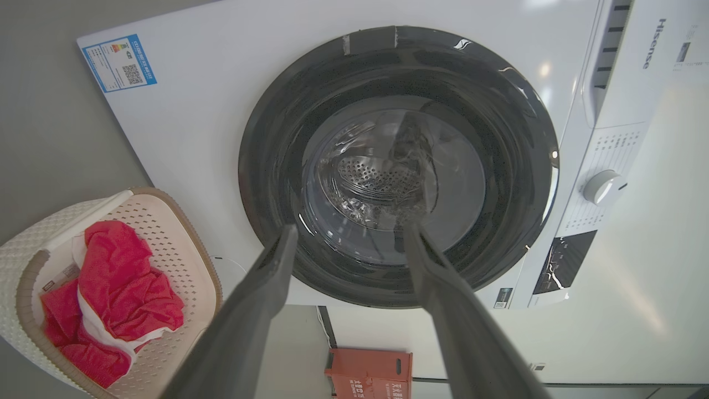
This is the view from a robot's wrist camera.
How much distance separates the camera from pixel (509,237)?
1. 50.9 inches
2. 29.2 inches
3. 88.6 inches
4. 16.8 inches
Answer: 4
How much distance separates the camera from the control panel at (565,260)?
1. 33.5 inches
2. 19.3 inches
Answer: 2
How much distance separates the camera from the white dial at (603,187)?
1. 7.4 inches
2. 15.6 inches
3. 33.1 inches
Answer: 2
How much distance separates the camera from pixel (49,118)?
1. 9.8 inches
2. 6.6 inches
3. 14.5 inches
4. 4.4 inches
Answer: 3
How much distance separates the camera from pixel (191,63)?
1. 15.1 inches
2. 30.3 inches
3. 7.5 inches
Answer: 1
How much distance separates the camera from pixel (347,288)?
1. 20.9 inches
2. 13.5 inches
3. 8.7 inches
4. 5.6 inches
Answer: 1
